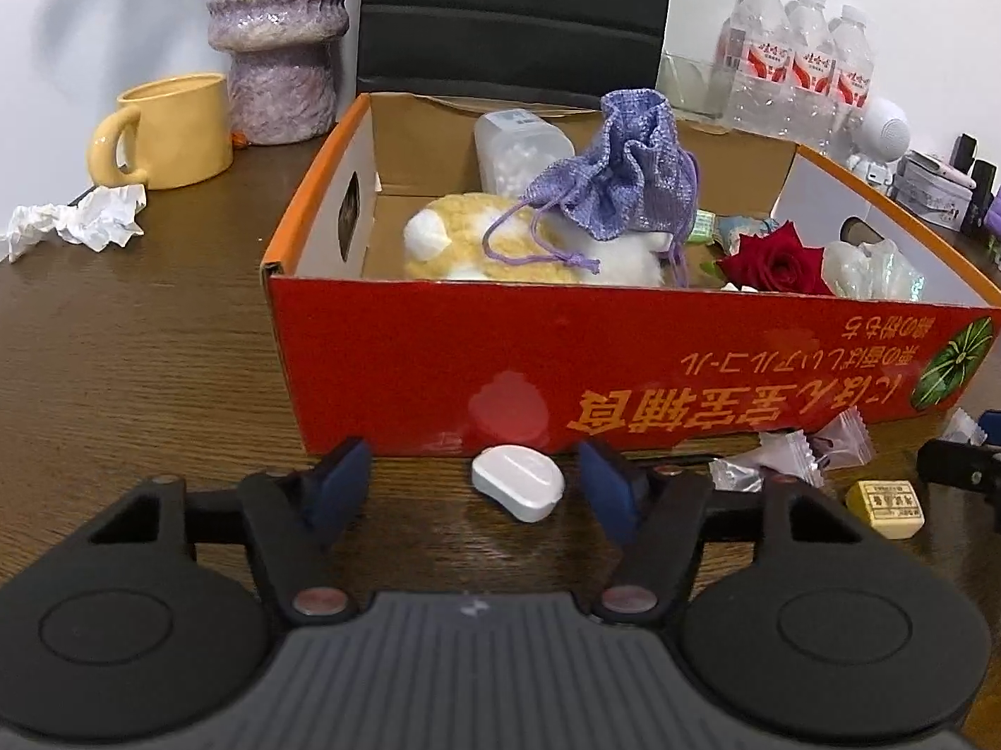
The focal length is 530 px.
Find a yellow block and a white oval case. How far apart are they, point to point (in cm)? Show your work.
Yellow block: pixel (886, 507), depth: about 14.0 cm
White oval case: pixel (519, 481), depth: about 14.9 cm
Gap in the image plane: about 13.9 cm
Depth gap = 14.9 - 14.0 = 0.9 cm
Total distance = sqrt(gap in the image plane^2 + depth gap^2) = sqrt(13.9^2 + 0.9^2) = 13.9 cm
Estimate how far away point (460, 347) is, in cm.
13.9
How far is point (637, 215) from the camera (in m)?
0.204
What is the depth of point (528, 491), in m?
0.146
